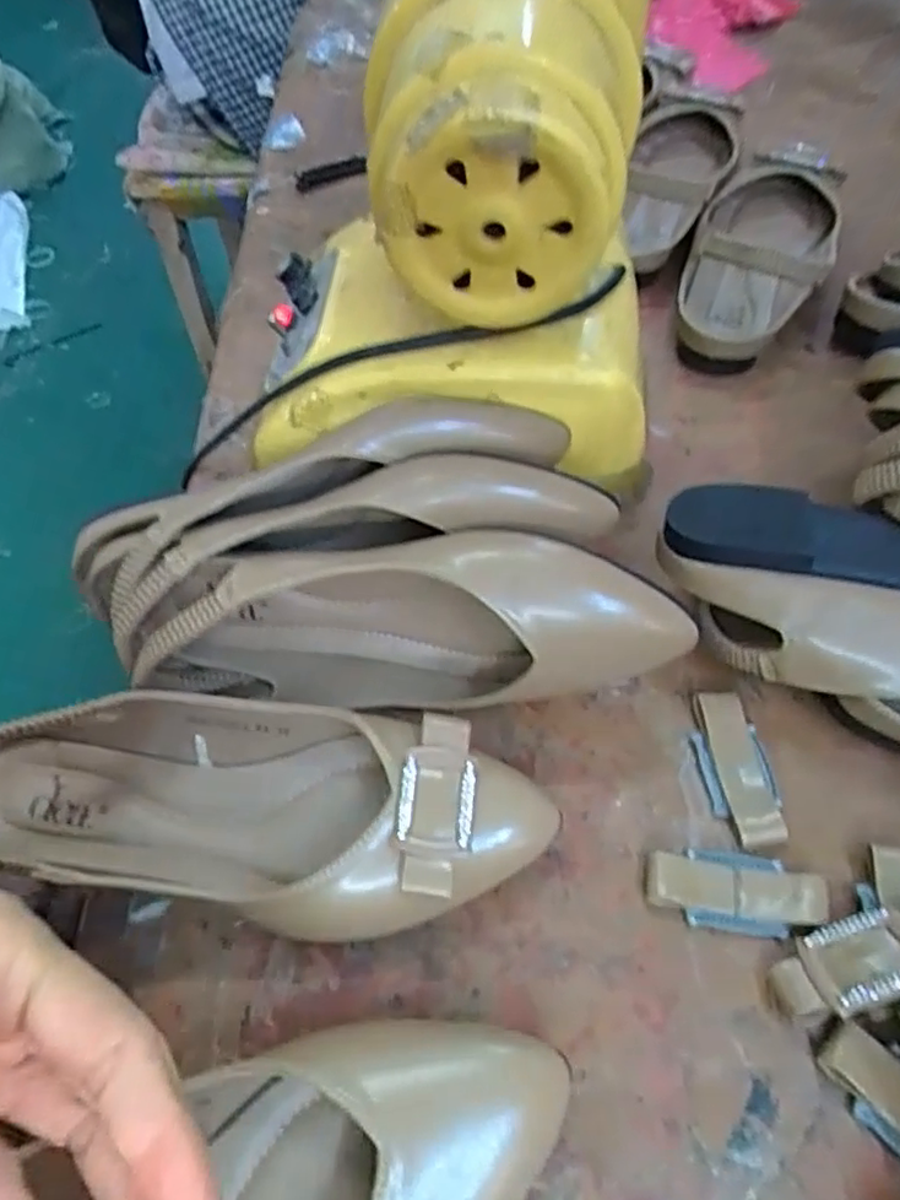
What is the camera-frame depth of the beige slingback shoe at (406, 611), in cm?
32.3
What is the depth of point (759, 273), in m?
0.442
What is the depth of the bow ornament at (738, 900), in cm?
29.2
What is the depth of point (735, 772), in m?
0.316
